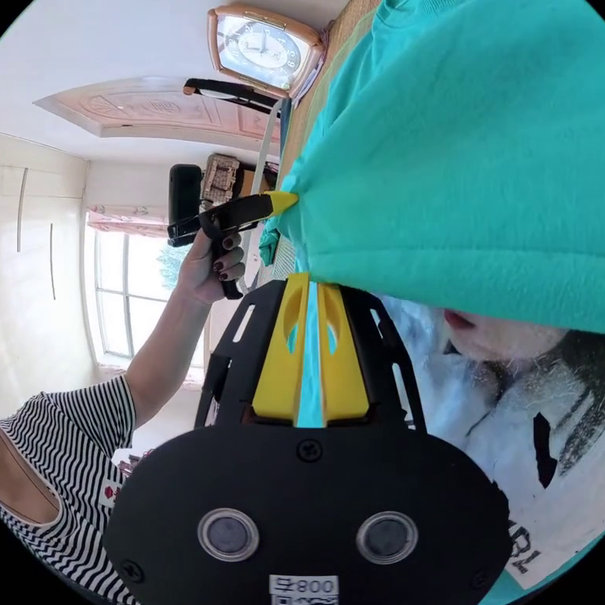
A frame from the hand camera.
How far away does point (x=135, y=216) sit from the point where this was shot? approx. 8.3 feet
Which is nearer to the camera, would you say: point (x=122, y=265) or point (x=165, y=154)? point (x=165, y=154)
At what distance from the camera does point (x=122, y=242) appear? approx. 8.8 feet
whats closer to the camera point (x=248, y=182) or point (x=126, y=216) point (x=248, y=182)
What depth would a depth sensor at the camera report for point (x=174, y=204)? approx. 0.7 feet
